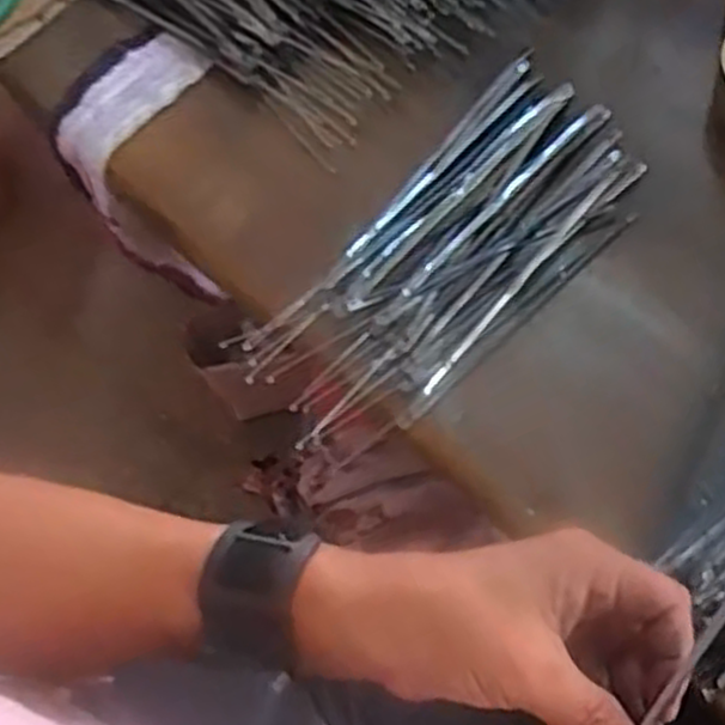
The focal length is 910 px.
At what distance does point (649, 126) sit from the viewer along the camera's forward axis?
1.806ft

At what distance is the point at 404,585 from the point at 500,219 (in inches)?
11.24

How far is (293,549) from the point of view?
32.6 cm

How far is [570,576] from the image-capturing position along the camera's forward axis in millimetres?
306

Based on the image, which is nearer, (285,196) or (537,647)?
(537,647)

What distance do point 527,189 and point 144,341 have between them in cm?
86.3

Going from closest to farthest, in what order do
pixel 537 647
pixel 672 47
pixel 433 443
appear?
pixel 537 647 → pixel 433 443 → pixel 672 47

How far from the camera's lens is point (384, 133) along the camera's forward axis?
57.9 centimetres

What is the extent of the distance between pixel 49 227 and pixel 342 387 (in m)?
0.928

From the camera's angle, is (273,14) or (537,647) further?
(273,14)

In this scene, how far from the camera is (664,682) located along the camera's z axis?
0.978 ft

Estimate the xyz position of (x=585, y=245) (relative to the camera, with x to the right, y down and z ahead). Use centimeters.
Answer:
(13.1, -6.6, 52.9)

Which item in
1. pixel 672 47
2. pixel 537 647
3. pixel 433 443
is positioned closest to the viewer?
pixel 537 647

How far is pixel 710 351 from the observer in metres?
0.500

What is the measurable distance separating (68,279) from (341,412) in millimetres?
917

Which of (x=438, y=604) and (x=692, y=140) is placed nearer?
(x=438, y=604)

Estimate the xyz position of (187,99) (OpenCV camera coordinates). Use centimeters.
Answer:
(-10.0, -15.5, 61.5)

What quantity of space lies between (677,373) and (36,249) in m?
1.057

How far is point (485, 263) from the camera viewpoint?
528 mm

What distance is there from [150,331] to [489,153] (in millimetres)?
833

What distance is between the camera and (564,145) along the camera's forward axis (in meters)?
0.556

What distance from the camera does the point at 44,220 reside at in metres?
1.346

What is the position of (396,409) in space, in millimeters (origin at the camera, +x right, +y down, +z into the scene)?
(21, 28, 510)
